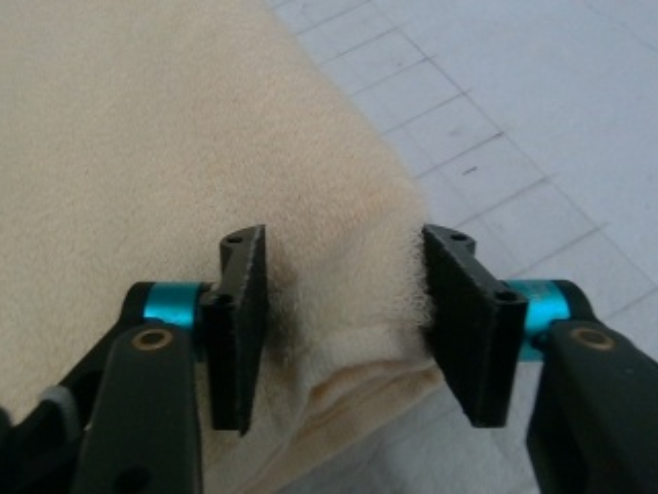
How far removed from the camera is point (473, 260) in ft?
0.283

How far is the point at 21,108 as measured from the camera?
16.4 cm

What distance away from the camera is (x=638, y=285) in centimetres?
11.7

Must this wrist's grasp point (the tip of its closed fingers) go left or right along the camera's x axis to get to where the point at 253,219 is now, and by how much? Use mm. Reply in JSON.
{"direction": "left", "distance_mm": 21}

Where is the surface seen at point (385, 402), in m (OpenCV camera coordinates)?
(0.011, 0.031, 0.089)

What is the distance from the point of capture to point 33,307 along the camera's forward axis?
111mm

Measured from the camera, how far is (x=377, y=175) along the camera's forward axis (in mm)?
128

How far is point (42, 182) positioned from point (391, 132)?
117 mm

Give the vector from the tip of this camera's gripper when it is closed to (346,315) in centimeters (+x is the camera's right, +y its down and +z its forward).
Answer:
(0.3, 0.6, -1.9)

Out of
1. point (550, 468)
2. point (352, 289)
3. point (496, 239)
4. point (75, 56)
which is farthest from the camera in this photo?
point (75, 56)

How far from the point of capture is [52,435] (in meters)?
0.060

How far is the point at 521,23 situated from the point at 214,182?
0.119 metres

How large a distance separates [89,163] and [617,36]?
0.592ft

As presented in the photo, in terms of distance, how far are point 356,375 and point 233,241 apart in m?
0.038

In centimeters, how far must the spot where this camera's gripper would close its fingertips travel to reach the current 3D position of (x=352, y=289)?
1.6

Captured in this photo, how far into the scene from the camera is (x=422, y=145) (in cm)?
14.0

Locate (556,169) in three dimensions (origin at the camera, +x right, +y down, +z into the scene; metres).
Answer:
(0.065, -0.022, 0.133)

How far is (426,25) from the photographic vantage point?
0.534 ft

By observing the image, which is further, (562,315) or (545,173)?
(545,173)

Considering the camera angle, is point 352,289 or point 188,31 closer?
point 352,289

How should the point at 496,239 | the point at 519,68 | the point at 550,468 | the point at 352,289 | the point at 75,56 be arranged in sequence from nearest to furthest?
the point at 550,468
the point at 352,289
the point at 496,239
the point at 519,68
the point at 75,56

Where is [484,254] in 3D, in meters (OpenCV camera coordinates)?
(0.041, 0.002, 0.123)

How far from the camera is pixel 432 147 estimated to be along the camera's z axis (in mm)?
139

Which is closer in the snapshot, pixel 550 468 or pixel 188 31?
pixel 550 468

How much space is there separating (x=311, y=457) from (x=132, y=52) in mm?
165

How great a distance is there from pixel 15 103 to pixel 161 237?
0.103 metres

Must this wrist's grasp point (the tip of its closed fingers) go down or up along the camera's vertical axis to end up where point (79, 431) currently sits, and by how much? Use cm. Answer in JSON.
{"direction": "down", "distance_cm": 1.9}
